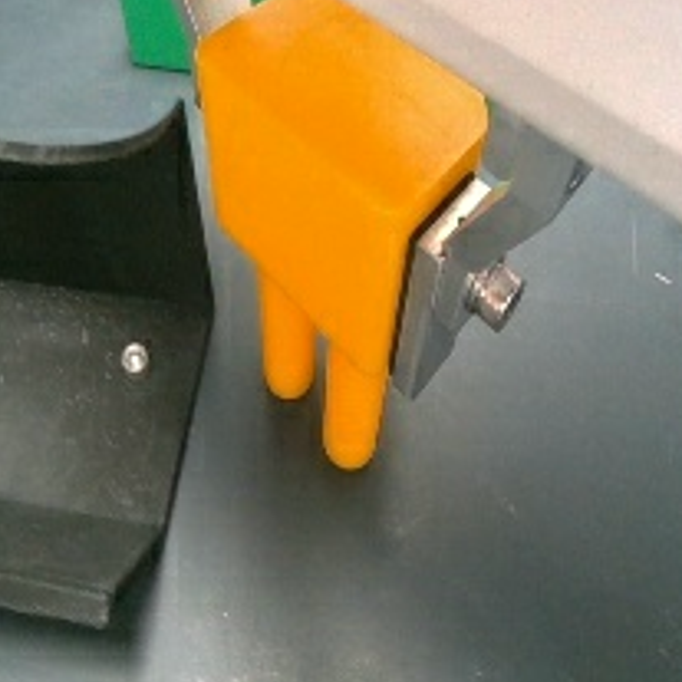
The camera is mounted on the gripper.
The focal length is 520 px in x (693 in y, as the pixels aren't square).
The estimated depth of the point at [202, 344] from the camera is one hundred ninety-eight millimetres.
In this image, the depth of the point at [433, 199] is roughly one hundred sixteen millimetres.
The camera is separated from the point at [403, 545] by one hundred seventy-three millimetres.
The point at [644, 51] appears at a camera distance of fifty-eight millimetres.
